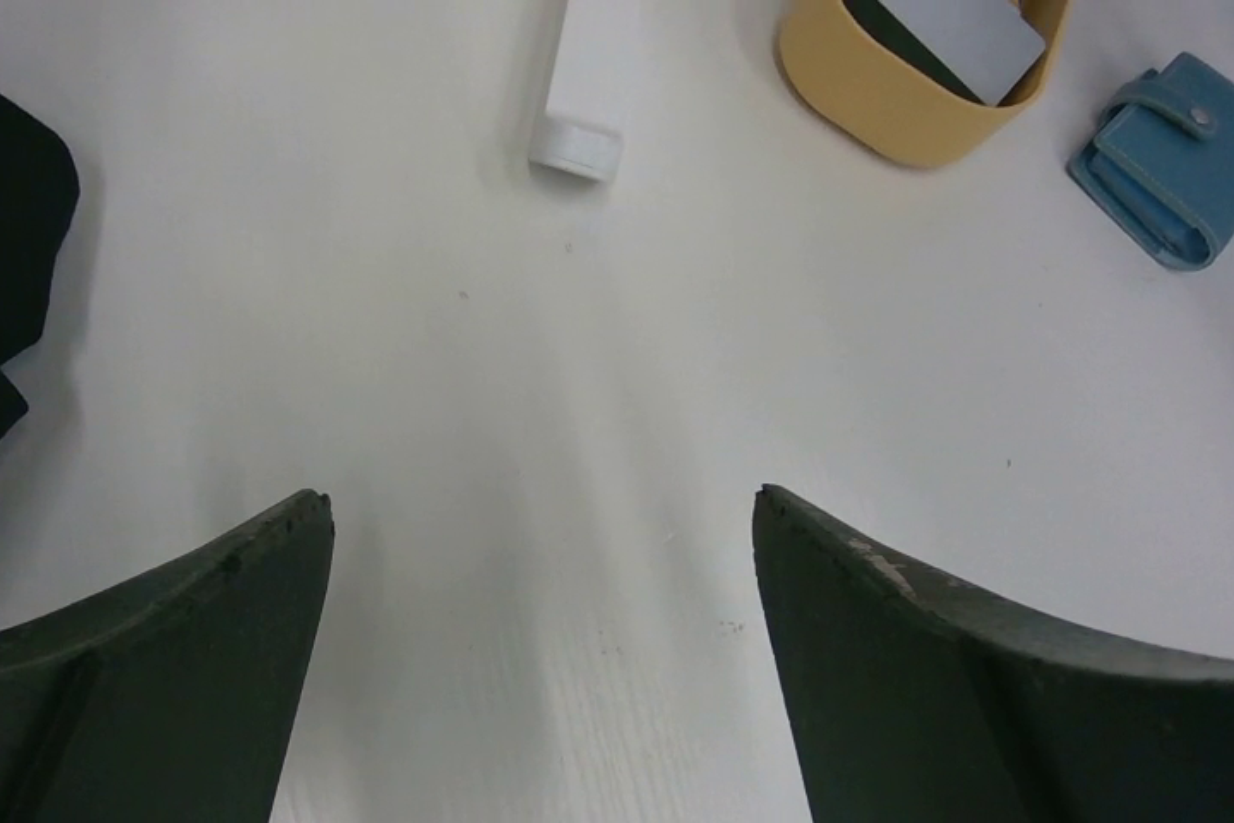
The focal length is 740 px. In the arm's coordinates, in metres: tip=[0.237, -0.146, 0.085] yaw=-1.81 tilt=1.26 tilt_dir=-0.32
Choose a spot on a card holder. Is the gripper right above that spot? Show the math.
Card holder: pixel (1166, 167)
Spot straight below the gripper: (479, 568)
Gap right in the image ≈ 0.301 m
Gap up in the image ≈ 0.184 m
Image right, in the arm's axes = (cos(yaw), sin(yaw)) = (cos(-1.81), sin(-1.81)) = (-0.237, -0.972)
Image up, in the arm's axes = (-sin(yaw), cos(yaw)) = (0.972, -0.237)
Move = gap right × image right + gap up × image up = 0.301 × (-0.237, -0.972) + 0.184 × (0.972, -0.237) = (0.108, -0.336) m
Goal = tip + move = (0.237, -0.146) + (0.108, -0.336) = (0.345, -0.482) m
Length of the move = √(0.108² + (-0.336)²) = 0.353 m
Lined up (within 0.02 m)? 0.353 ≥ 0.02, so no
